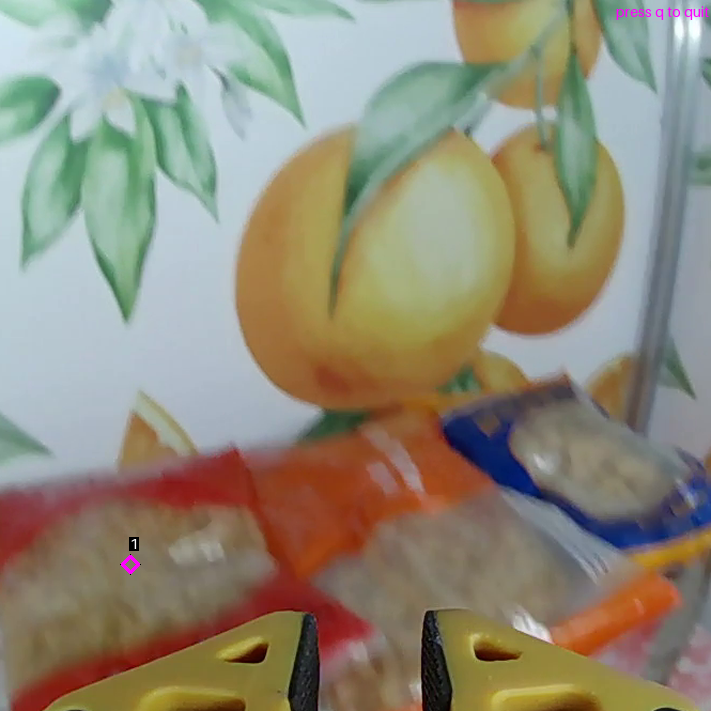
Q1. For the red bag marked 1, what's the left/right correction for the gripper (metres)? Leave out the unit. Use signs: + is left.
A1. 0.106

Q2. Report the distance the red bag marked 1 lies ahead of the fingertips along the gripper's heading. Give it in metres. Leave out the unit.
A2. 0.173

